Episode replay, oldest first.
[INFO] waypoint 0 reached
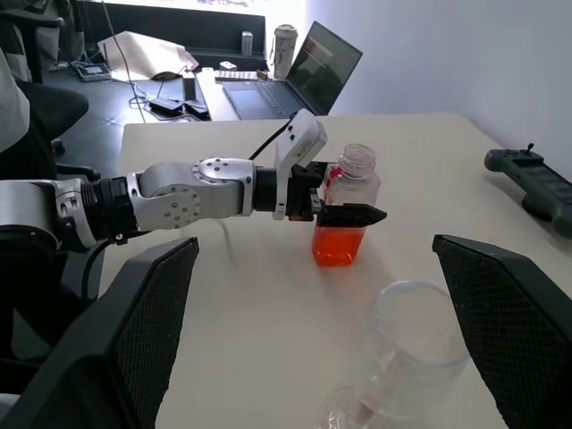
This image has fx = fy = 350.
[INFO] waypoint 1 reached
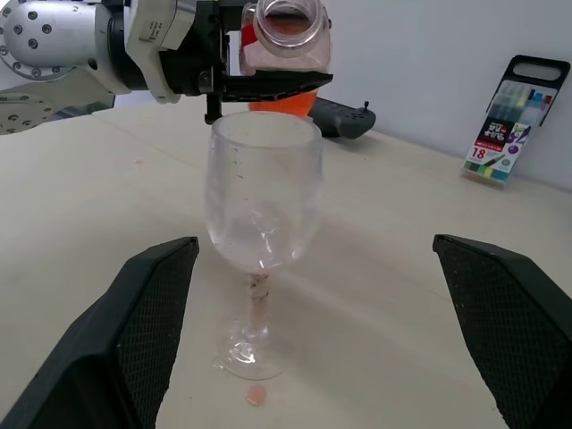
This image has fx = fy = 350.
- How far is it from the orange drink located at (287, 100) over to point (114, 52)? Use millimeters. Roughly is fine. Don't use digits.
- one hundred fifteen millimetres
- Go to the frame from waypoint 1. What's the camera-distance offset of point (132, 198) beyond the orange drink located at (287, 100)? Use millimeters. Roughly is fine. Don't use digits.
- one hundred eighty-eight millimetres
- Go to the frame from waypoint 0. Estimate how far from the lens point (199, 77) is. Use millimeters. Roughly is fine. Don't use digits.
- one thousand two hundred forty-nine millimetres
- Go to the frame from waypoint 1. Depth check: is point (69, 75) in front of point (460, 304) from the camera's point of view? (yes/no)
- no
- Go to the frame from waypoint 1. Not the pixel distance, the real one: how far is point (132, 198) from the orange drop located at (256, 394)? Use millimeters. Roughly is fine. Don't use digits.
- two hundred ninety-five millimetres
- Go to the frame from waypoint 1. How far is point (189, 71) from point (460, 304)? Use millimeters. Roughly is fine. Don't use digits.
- one hundred ninety-five millimetres
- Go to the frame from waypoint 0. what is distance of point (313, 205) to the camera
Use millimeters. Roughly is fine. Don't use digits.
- three hundred sixty millimetres
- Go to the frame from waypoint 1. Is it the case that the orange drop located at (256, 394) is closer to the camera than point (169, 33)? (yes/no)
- no
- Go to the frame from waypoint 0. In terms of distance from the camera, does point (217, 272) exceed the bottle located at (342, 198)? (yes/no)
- yes
